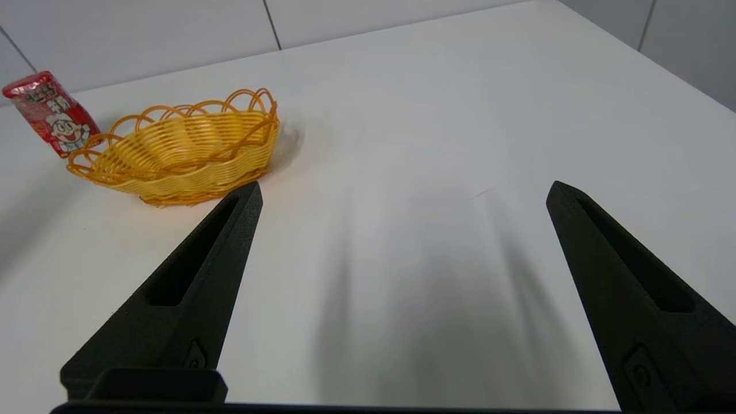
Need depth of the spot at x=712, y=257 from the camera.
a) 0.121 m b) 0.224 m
b
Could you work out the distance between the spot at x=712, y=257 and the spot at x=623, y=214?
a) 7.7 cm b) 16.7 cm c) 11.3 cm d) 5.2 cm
d
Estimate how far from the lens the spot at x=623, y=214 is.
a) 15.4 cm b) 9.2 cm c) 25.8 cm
c
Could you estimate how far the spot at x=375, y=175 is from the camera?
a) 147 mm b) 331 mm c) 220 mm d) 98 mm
b
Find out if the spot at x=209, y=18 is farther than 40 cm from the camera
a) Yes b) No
a
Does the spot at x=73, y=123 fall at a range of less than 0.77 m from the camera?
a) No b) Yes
b
